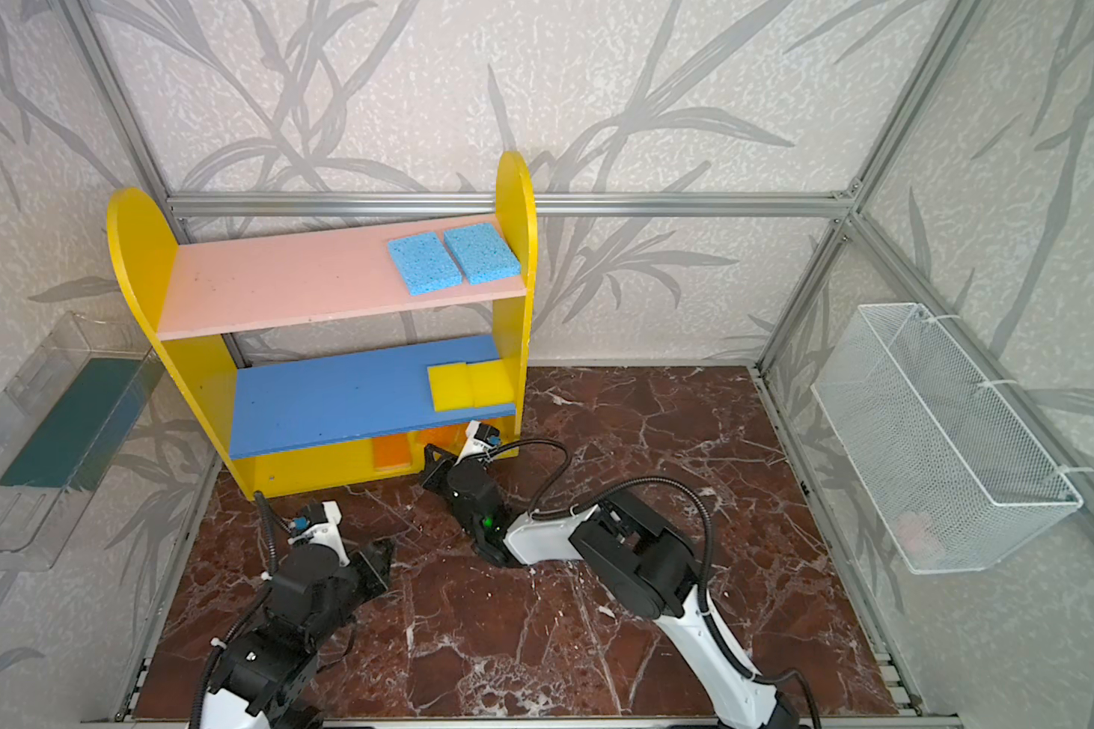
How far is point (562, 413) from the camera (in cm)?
115.3
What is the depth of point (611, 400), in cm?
117.6
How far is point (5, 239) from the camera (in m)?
0.665
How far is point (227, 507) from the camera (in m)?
1.009
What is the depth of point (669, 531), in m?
0.625
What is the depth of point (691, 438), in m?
1.114
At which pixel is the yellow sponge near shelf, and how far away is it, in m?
(492, 385), 0.974 m
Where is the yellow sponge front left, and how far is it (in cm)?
(453, 389), 96.7 cm
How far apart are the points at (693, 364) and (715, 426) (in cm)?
18.4
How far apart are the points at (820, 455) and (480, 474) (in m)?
0.750
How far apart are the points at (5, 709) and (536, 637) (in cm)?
69.1
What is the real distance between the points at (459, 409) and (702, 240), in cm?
56.9
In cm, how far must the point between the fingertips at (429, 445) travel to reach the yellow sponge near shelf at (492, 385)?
15.9
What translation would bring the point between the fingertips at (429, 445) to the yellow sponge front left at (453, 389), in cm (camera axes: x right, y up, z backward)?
4.4, 10.0, 2.7
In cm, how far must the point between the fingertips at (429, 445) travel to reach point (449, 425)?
5.9
